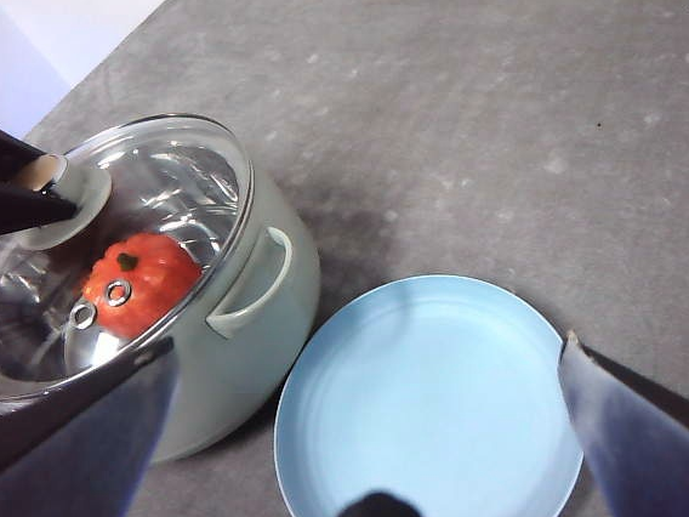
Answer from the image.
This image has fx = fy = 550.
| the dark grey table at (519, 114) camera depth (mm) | 503 |
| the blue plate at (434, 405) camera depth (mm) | 369 |
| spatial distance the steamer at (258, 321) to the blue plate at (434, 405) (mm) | 131 |
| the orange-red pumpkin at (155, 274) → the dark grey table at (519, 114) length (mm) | 348 |
